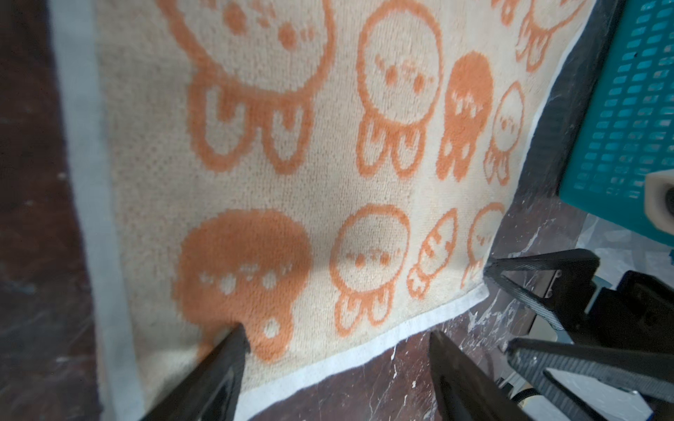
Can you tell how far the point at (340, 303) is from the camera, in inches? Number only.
5
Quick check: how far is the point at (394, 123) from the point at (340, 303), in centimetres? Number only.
9
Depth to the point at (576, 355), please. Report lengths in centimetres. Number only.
12
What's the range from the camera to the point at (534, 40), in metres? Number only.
0.16
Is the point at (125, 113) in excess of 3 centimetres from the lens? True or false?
True.
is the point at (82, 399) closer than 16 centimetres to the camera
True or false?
True.
